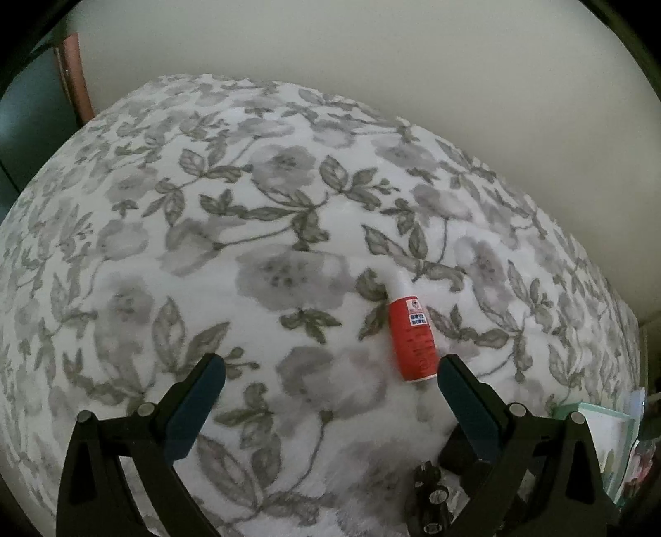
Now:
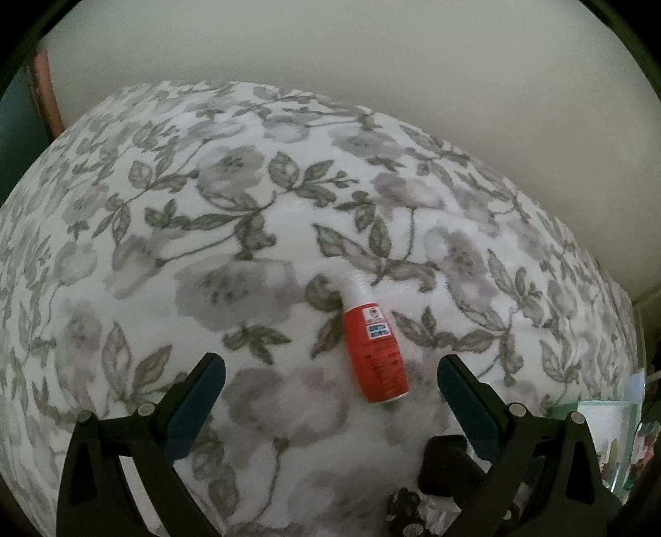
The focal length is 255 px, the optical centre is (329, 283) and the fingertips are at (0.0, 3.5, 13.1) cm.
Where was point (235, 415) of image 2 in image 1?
[287, 388]
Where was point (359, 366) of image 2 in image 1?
[401, 349]
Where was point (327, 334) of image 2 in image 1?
[373, 320]
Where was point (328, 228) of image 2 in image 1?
[374, 229]
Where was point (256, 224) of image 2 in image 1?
[311, 220]
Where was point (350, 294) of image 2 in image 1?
[394, 287]
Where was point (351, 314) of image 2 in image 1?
[395, 304]
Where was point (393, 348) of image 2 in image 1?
[428, 335]
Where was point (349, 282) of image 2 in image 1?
[394, 277]
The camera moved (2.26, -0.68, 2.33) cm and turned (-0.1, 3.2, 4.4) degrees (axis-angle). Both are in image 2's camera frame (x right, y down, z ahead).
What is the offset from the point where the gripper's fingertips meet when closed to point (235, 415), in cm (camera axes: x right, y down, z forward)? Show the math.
Same point in image 1: (287, 388)
Lens distortion: too large to triangulate
Depth ≈ 11.6 cm
Right of the camera ≈ -5.0 cm
Down from the camera ≈ 7.0 cm
From the fingertips = (right, down, depth) - fingertips = (-5.0, 7.0, 11.6) - (0.0, 3.5, 13.1) = (-5.0, 3.5, -1.5) cm
Between the fingers? no
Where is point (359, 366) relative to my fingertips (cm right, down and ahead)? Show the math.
Same point in image 1: (401, 349)
Lens distortion: too large to triangulate
Depth ≈ 12.5 cm
Right of the camera ≈ 1.6 cm
Down from the camera ≈ 4.3 cm
From the fingertips = (right, down, depth) - fingertips = (1.6, 4.3, 12.5) - (0.0, 3.5, 13.1) = (1.6, 0.8, -0.6) cm
Between the fingers? yes
